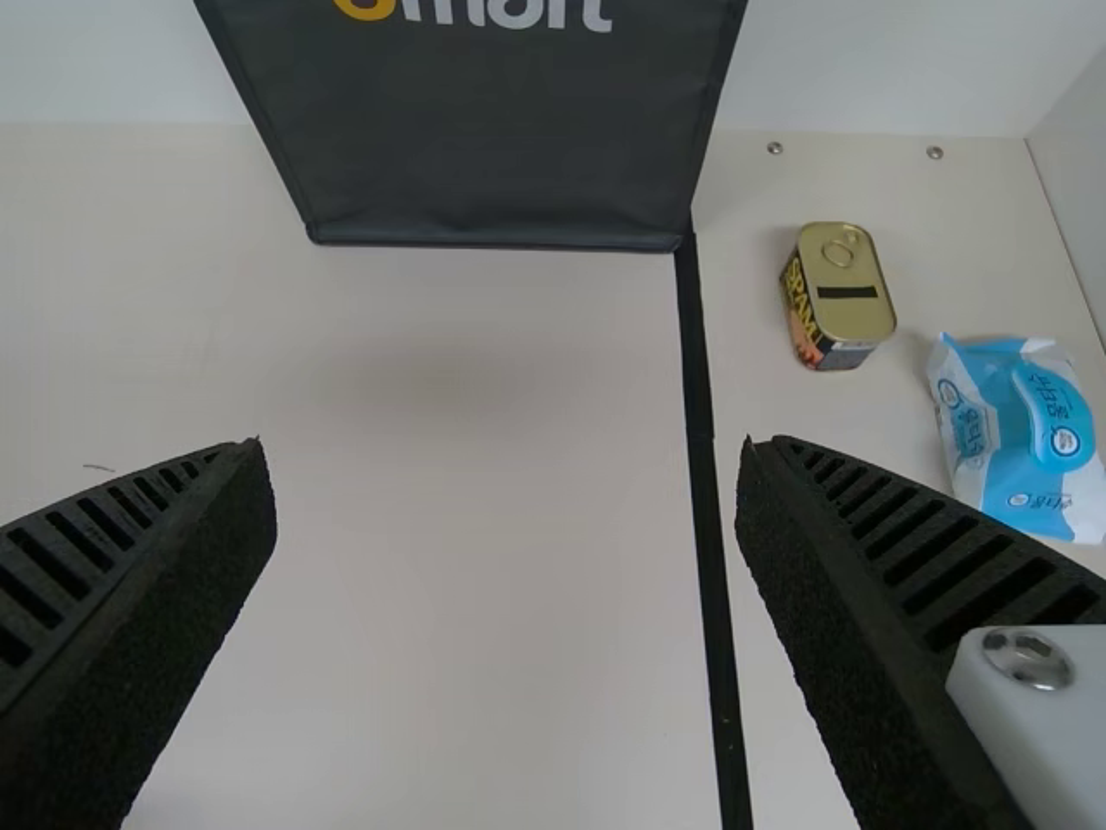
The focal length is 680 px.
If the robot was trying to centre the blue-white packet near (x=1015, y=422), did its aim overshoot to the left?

yes

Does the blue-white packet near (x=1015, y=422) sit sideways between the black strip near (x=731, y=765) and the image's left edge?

no

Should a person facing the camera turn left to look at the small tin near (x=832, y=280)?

yes

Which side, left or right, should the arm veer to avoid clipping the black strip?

left

